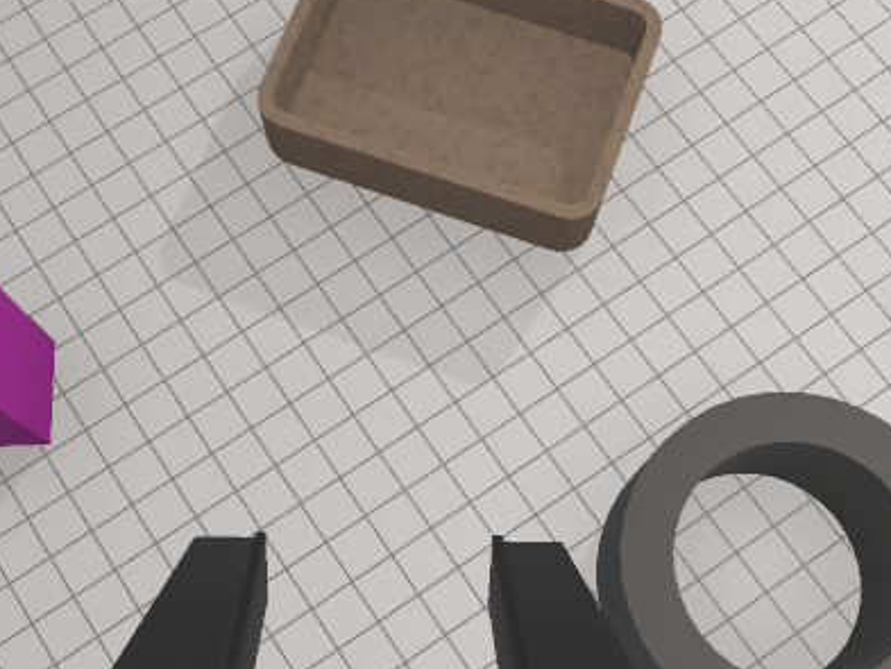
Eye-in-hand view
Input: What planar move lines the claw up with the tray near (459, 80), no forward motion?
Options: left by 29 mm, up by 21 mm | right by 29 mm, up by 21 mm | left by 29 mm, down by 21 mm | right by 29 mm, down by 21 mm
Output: right by 29 mm, up by 21 mm
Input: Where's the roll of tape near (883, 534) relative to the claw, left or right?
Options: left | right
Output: right
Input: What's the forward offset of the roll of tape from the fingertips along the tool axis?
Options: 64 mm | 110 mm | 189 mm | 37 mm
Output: 189 mm
